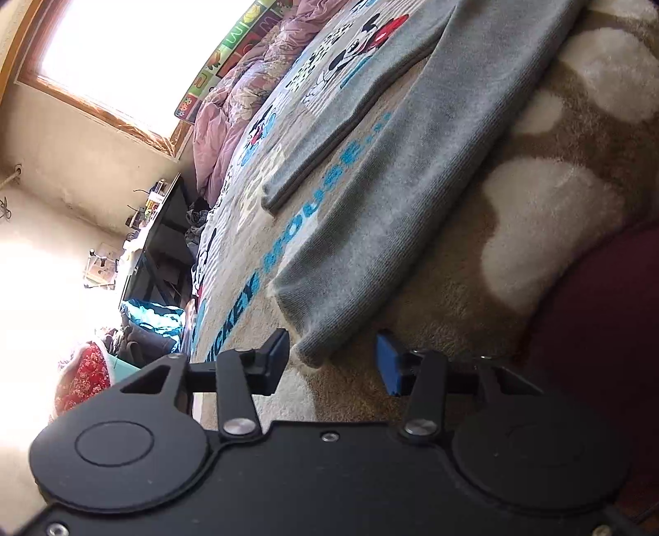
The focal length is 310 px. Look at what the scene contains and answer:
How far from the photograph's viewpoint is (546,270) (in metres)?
0.109

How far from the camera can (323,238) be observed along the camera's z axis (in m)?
0.201

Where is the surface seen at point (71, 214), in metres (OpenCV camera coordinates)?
(-1.920, -0.377, 1.634)

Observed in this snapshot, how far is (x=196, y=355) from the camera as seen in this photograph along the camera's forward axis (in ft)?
1.367

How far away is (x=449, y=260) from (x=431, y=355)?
0.208 ft

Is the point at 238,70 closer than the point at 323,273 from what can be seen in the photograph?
No

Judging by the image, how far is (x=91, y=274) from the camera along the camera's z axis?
139.5 centimetres

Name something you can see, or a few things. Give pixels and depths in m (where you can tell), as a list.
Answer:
- sleeve (345, 110): 0.294 m
- long grey knit garment (412, 164): 0.170 m
- cartoon-mouse sheet (255, 264): 0.330 m
- black desk (164, 230)

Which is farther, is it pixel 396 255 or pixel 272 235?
pixel 272 235

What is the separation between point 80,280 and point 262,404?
1.817 m

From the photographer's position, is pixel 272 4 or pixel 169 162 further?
pixel 169 162

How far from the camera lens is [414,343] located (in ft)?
0.467

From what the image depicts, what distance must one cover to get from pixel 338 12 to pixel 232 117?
73.4cm

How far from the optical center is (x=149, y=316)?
40.94 inches

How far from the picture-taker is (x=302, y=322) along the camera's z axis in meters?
0.183

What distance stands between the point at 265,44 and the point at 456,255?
1780 millimetres

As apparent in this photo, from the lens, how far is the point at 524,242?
0.118 meters

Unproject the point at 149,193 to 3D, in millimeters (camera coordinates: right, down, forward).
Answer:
(-1180, -469, 1710)
